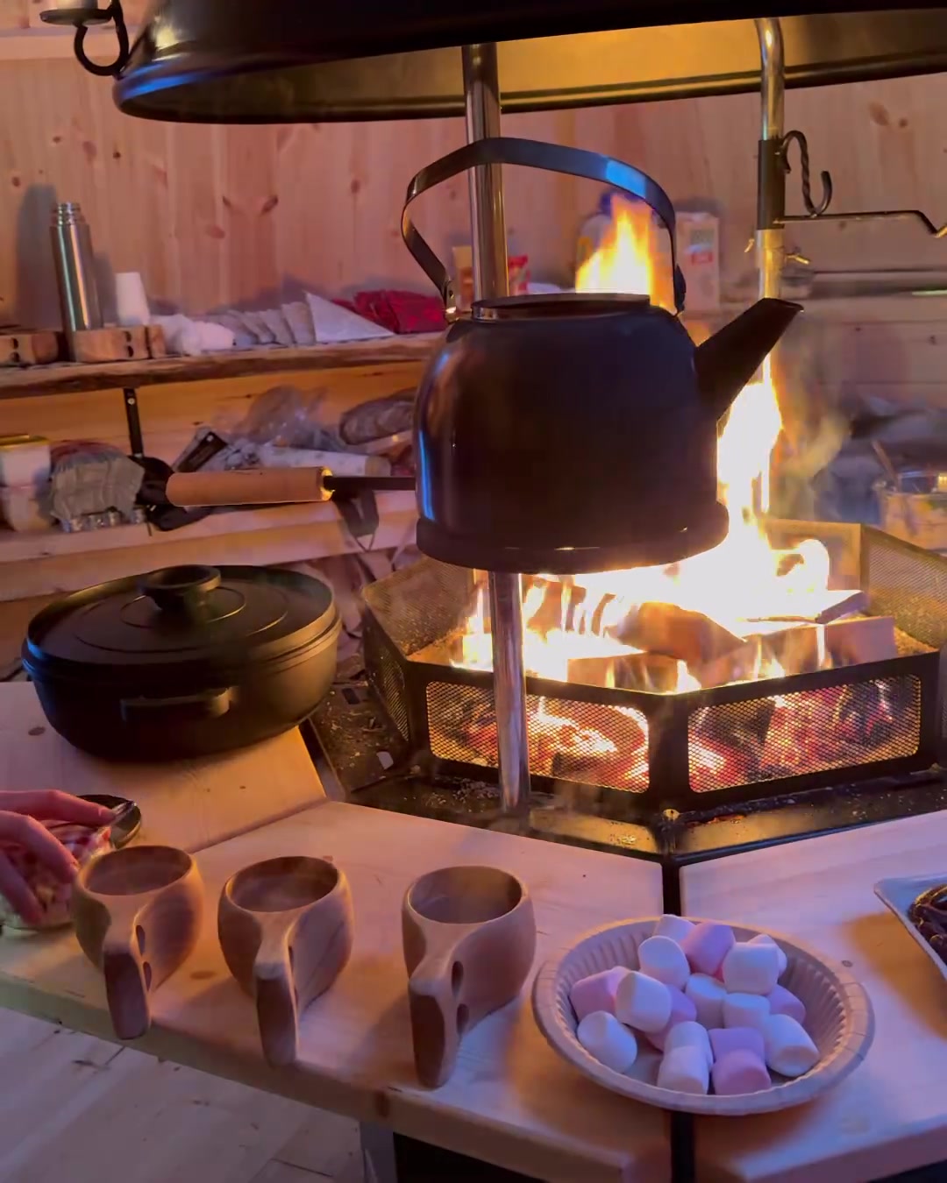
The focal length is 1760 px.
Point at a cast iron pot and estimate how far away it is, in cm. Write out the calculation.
Pixel: (183, 659)
Edges: (34, 680), (338, 638)
Size in pixels = √((338 - 34)² + (680 - 638)²) = 307 px
Real size ≈ 28.8 cm
Depth = focal length × real size / size in pixels = 1760 × 28.8 / 307 = 165.1 cm
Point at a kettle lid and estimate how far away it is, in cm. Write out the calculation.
Pixel: (558, 304)
Edges: (473, 309), (649, 301)
Size in pixels = √((649 - 473)² + (309 - 301)²) = 176 px
Real size ≈ 12.4 cm
Depth = focal length × real size / size in pixels = 1760 × 12.4 / 176 = 124.0 cm
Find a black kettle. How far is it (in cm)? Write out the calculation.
Pixel: (575, 409)
Edges: (572, 151), (572, 573)
Size in pixels = 573 - 151 = 422 px
Real size ≈ 29.5 cm
Depth = focal length × real size / size in pixels = 1760 × 29.5 / 422 = 123.0 cm
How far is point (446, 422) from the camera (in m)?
1.25
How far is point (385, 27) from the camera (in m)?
1.07
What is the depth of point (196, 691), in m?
1.61
